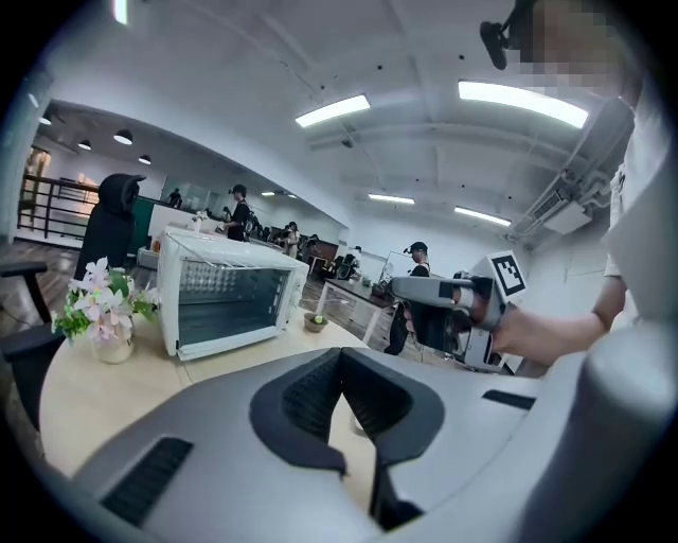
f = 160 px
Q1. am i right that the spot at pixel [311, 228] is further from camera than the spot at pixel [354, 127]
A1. yes

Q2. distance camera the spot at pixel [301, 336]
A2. 1.9 feet

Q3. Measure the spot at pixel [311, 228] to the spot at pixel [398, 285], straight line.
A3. 18.1 feet

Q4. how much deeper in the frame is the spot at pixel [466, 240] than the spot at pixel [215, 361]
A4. 11.2 feet

